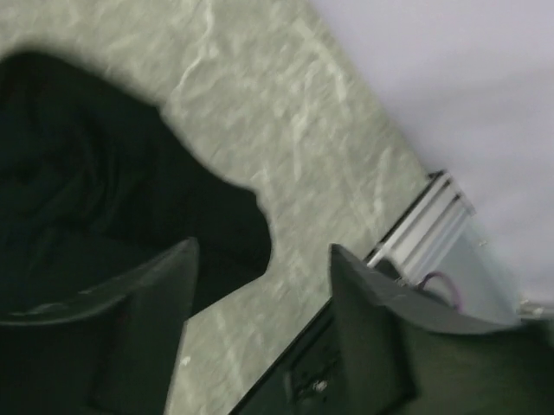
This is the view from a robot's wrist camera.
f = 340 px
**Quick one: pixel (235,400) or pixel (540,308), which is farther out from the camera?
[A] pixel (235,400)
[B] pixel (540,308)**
[B]

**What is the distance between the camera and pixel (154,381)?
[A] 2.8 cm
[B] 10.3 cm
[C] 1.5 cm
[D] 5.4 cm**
[B]

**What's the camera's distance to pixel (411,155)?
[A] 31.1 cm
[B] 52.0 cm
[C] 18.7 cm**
[B]

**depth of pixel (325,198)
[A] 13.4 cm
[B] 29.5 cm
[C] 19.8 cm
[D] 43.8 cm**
[D]

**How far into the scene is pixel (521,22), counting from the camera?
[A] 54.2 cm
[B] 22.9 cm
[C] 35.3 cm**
[C]

